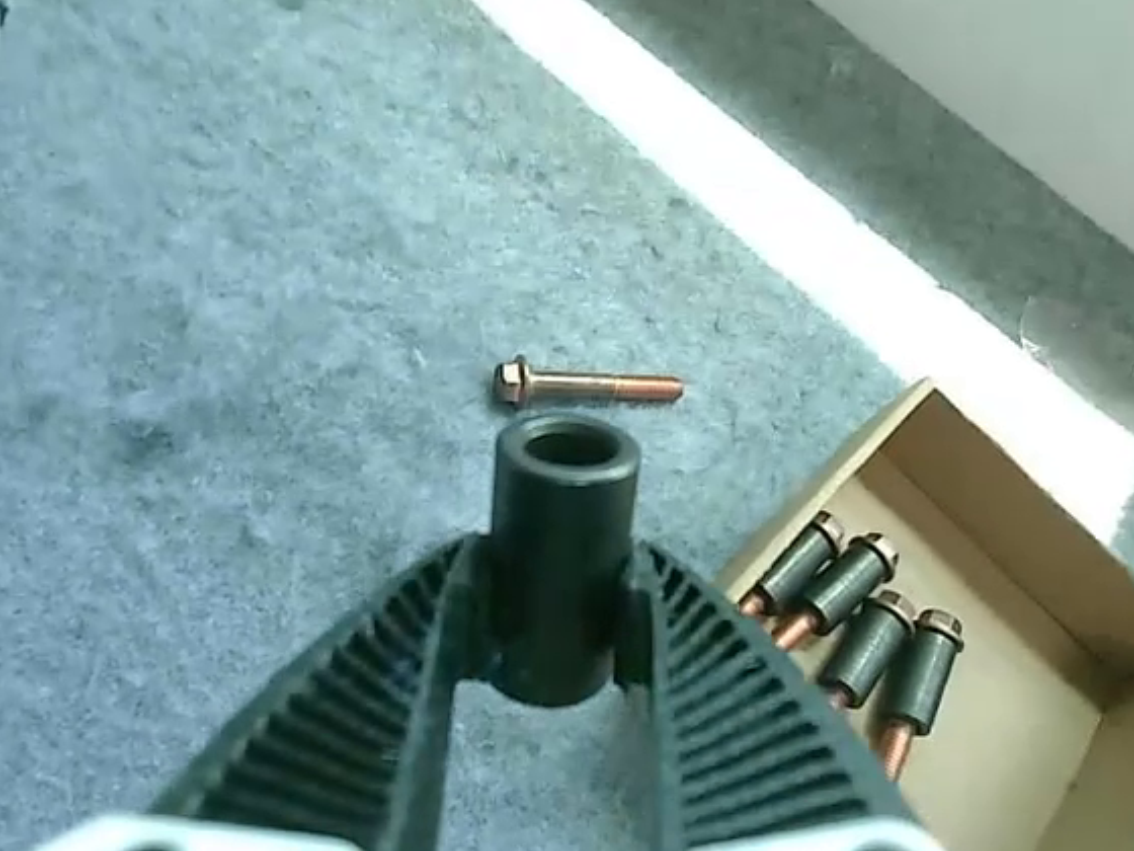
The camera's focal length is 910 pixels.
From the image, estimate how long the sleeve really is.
41 millimetres

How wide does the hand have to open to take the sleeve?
18 millimetres

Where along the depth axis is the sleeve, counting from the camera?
117 millimetres

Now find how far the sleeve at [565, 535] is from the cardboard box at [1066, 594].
313 millimetres

